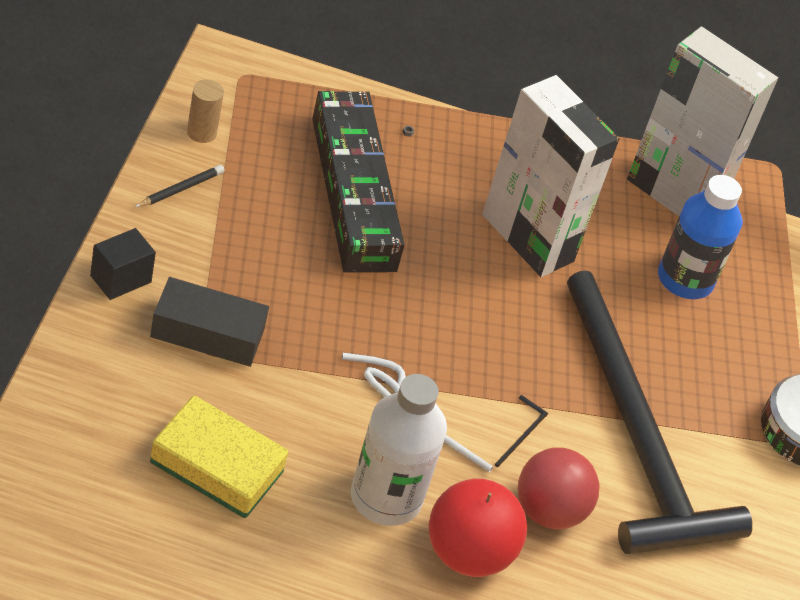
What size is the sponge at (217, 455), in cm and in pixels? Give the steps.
Physical size ≈ 9.7 cm
Endpoints: (167, 425), (270, 486)
Size in the image = √((270 - 167)² + (486 - 425)²) = 120 px
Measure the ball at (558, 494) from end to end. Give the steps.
Physical size ≈ 6.5 cm
Endpoints: (558, 447), (558, 528)
Size in the image = 528 - 447 = 81 px
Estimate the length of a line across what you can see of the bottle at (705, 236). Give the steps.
Physical size ≈ 5.3 cm
Endpoints: (676, 224), (731, 248)
Size in the image = √((731 - 676)² + (248 - 224)²) = 60 px
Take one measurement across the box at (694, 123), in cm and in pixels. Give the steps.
Physical size ≈ 9.3 cm
Endpoints: (655, 106), (748, 146)
Size in the image = √((748 - 655)² + (146 - 106)²) = 101 px
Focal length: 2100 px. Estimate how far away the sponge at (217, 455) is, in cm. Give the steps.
Depth = focal length × physical size / size in the image = 2100 × 9.7 / 120 = 169.8 cm
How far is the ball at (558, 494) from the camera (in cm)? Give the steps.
Depth = focal length × physical size / size in the image = 2100 × 6.5 / 81 = 168.5 cm
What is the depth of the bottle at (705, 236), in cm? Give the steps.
Depth = focal length × physical size / size in the image = 2100 × 5.3 / 60 = 185.5 cm
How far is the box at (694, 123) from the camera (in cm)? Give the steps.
Depth = focal length × physical size / size in the image = 2100 × 9.3 / 101 = 193.4 cm
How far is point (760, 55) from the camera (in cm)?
325.8
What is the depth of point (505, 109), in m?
3.071
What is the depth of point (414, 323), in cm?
184.3
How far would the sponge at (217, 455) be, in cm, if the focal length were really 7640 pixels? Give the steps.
Depth = focal length × physical size / size in the image = 7640 × 9.7 / 120 = 617.6 cm
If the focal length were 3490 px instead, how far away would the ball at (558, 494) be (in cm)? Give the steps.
Depth = focal length × physical size / size in the image = 3490 × 6.5 / 81 = 280.1 cm
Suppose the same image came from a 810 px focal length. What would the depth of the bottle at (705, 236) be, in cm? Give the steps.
Depth = focal length × physical size / size in the image = 810 × 5.3 / 60 = 71.5 cm
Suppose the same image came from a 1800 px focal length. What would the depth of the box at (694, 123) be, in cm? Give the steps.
Depth = focal length × physical size / size in the image = 1800 × 9.3 / 101 = 165.7 cm
